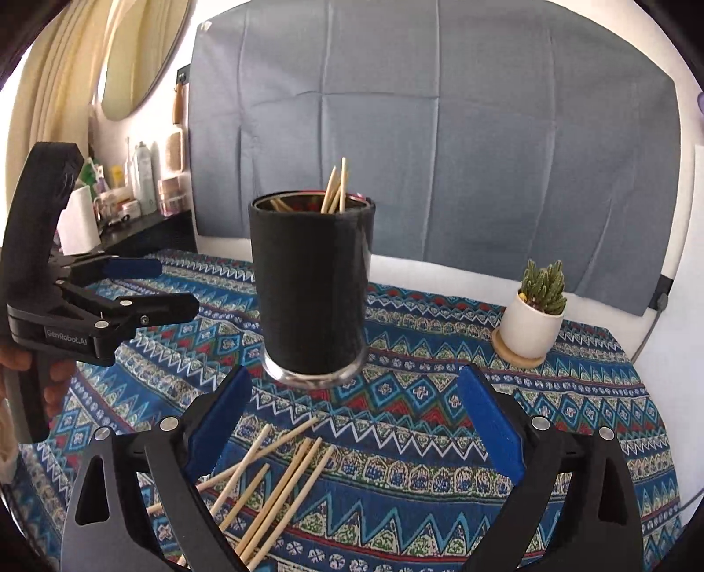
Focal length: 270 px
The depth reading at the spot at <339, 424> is 212 mm.
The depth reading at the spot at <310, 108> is 414 mm.
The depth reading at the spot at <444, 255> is 479 mm.
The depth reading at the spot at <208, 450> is 66 mm.
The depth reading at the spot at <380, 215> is 481 mm.
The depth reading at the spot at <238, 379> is 98 mm.
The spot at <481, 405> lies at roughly 87 mm from the camera.
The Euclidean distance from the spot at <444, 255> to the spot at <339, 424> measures 372 mm.
